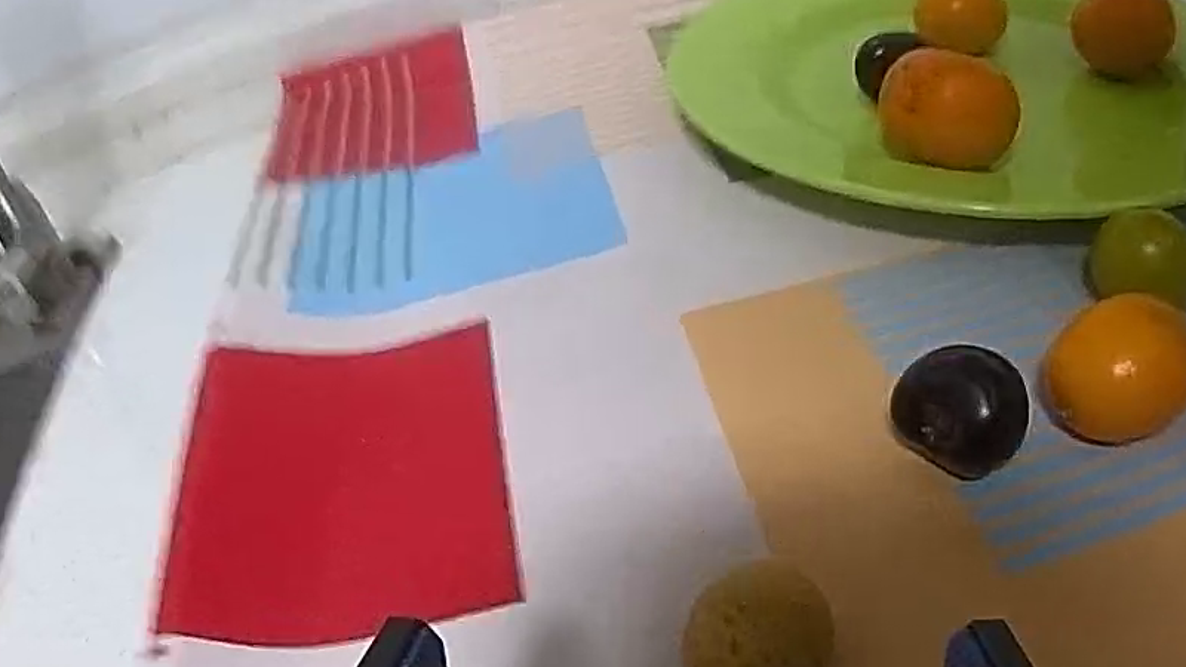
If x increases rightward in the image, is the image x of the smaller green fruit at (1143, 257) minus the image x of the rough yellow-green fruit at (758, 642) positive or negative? Positive.
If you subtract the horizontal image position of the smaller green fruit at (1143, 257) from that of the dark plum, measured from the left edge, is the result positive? No.
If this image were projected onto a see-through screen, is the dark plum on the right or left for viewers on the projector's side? Right.
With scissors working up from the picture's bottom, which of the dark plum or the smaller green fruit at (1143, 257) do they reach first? The dark plum.
